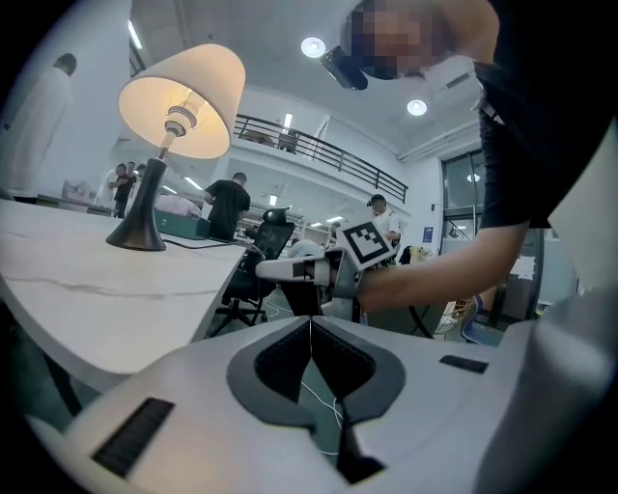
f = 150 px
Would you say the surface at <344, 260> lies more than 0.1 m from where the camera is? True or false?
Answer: true
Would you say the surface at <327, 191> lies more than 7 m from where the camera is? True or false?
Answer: false
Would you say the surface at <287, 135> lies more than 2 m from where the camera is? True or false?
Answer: true
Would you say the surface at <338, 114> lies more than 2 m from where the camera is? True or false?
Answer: true
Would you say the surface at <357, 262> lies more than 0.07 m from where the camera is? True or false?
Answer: true
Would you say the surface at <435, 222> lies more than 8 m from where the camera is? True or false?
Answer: false
